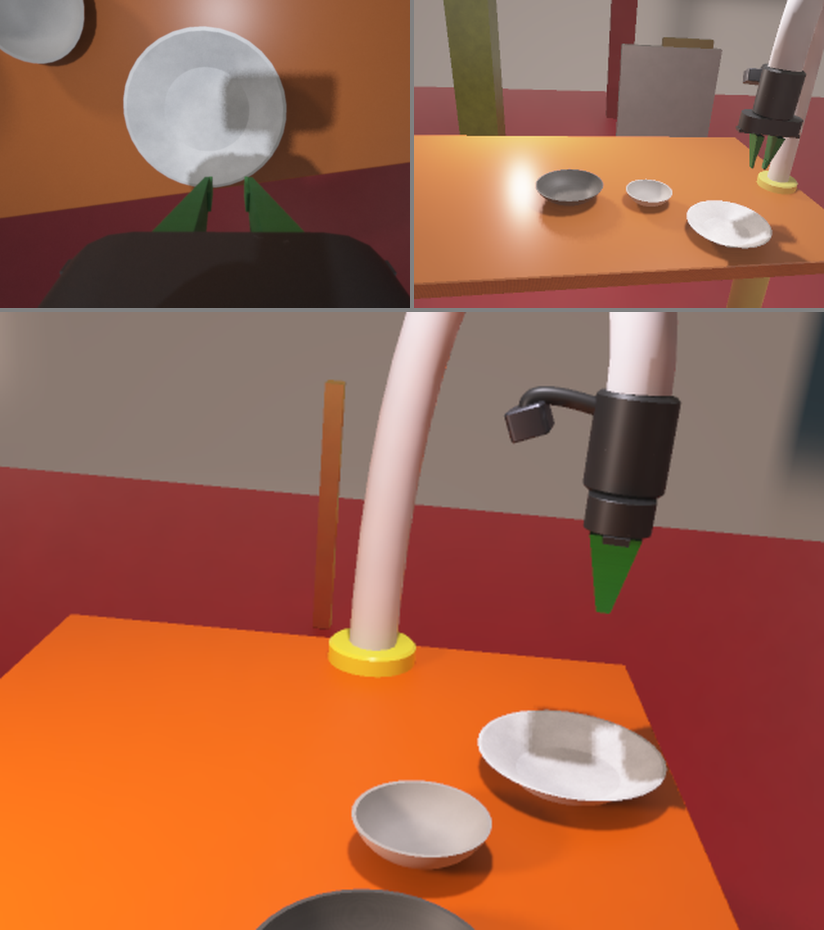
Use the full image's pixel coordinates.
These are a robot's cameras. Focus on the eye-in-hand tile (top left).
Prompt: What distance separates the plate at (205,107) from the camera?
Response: 270 mm.

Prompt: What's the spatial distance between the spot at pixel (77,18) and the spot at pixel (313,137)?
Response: 250 mm.

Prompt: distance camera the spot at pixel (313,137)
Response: 272 mm.

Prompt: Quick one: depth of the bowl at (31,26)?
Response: 261 mm.

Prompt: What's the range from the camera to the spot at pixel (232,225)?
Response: 1338 mm.

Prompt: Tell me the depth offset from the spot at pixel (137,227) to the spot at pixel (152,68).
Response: -1159 mm.

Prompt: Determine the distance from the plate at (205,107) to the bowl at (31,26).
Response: 175 mm.

